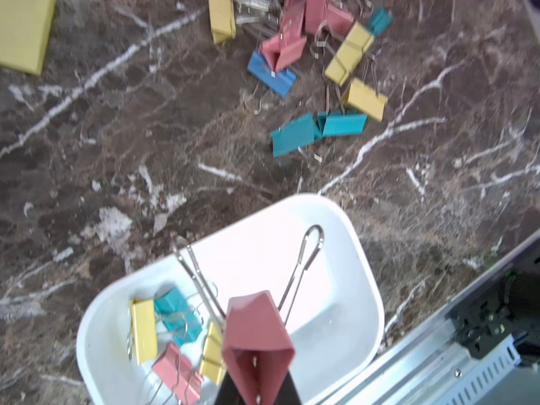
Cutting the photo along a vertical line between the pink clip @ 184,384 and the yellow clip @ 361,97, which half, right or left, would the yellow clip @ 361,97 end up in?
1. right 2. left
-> 1. right
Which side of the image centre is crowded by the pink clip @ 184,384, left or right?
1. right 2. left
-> 2. left
